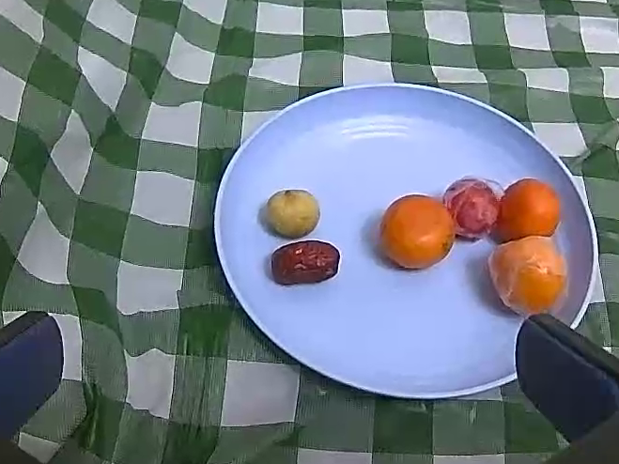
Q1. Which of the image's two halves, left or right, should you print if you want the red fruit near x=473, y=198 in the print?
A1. right

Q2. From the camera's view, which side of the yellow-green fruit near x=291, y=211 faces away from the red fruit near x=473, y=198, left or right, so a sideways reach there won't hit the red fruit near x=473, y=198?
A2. left

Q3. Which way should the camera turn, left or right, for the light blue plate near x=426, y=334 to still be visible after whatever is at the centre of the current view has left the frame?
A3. right

